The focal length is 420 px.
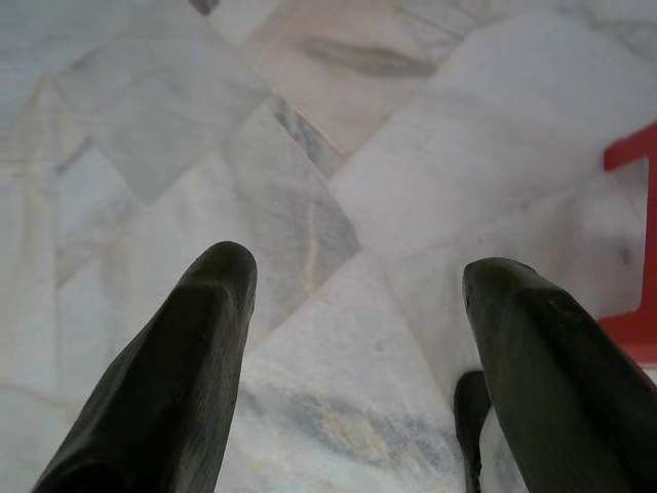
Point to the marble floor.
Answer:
(338,165)

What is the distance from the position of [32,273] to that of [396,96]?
2.417 feet

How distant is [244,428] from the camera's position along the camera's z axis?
0.62 meters

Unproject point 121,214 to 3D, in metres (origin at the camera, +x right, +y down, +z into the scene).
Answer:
(-0.382, -0.060, 0.764)

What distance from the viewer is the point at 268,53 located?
78.0 cm

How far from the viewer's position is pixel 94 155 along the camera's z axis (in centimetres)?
80.4

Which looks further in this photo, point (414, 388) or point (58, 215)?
point (58, 215)

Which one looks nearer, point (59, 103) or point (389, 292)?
point (389, 292)

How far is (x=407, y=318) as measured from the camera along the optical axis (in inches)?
24.51

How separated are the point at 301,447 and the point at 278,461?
40 mm

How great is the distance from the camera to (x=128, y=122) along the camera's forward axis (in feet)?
2.64

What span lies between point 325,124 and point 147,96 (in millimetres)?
374

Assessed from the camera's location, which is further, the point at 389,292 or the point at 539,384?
the point at 389,292

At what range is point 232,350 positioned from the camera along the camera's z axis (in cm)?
8.1

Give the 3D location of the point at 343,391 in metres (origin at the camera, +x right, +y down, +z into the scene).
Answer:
(0.021, 0.214, 0.614)

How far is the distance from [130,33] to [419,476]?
0.95 meters

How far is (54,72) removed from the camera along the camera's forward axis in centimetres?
83.9

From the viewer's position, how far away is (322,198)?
2.239ft
